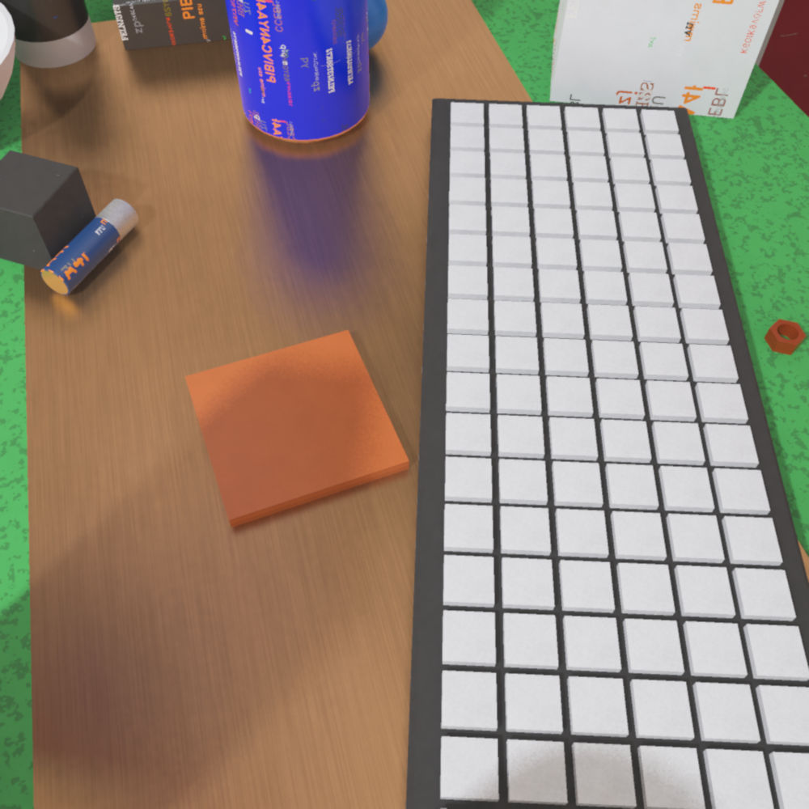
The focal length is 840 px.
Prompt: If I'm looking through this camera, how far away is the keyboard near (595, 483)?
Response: 29.1 centimetres

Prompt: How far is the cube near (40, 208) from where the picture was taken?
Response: 34.4 centimetres

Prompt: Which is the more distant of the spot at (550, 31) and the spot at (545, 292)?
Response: the spot at (550, 31)

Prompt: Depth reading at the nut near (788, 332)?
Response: 35.2 centimetres

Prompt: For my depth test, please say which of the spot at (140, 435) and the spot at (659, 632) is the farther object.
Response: the spot at (140, 435)

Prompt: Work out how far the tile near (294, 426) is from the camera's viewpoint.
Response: 31.7 centimetres

